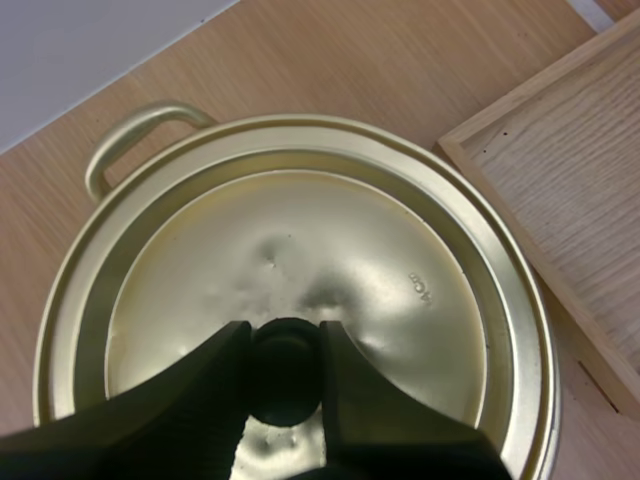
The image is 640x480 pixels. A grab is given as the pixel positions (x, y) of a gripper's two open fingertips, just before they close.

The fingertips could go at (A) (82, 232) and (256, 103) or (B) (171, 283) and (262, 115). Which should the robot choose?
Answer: A

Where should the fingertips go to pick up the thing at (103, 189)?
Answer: [[92, 211], [237, 109]]

